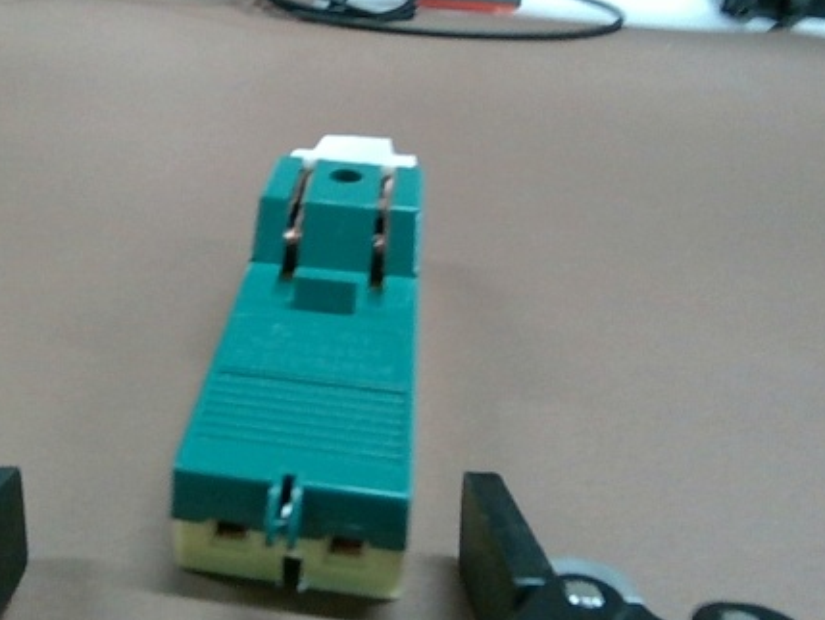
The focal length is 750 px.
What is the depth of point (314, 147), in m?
0.34
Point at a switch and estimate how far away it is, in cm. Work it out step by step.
Pixel: (302, 384)
Endpoints: (214, 353), (415, 373)
Apparent span = √((415 − 214)² + (373 − 353)²) = 202 px
Real span ≈ 4.3 cm
Depth = focal length × real span / apparent span = 750 × 4.3 / 202 = 16.0 cm
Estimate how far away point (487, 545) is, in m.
0.13
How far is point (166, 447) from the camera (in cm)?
17.6
